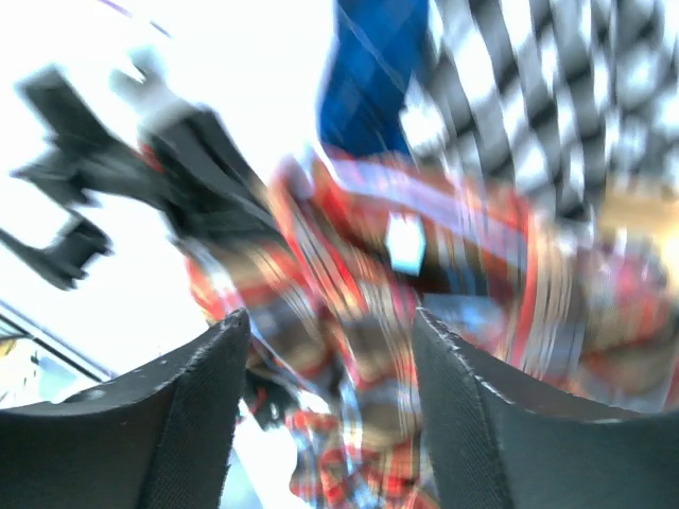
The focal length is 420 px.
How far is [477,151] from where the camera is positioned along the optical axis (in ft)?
1.355

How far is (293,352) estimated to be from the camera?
415 mm

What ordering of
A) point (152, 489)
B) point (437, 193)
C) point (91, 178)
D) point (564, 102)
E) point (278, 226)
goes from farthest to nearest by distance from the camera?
point (564, 102), point (91, 178), point (278, 226), point (437, 193), point (152, 489)

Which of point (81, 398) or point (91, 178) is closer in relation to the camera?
point (81, 398)

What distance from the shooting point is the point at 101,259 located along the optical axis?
1.923ft

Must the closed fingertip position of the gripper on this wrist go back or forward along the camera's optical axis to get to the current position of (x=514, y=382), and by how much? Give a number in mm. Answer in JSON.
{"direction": "back", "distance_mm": 65}

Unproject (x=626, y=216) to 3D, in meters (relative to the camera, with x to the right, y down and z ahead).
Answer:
(0.424, -0.061, 0.607)

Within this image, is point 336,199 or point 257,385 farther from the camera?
point 257,385

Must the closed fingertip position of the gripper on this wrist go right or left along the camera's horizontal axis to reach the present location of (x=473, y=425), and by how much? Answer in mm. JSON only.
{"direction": "right", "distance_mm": 30}

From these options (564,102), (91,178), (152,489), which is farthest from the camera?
(564,102)

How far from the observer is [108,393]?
0.074 metres

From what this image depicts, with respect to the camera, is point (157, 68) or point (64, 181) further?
point (64, 181)

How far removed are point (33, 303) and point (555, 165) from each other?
34.47 inches

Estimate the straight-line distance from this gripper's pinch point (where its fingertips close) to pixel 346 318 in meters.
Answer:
0.181

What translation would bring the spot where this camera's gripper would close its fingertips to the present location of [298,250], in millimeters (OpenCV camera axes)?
(-25, -25, 141)

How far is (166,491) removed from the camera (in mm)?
75

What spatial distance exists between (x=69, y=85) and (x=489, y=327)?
33.9 cm

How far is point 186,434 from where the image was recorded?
0.278ft

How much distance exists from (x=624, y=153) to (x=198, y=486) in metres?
0.697

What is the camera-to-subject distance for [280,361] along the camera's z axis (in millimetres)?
425

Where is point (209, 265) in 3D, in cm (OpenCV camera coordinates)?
(-11.8, 0.7, 37.7)

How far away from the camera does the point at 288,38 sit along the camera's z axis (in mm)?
502

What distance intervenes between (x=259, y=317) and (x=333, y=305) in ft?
0.330

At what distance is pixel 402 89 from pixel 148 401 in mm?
538

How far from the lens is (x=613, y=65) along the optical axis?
1.672 feet

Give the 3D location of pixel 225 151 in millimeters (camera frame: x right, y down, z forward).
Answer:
(-82, -77, 300)

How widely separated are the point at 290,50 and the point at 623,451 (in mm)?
545
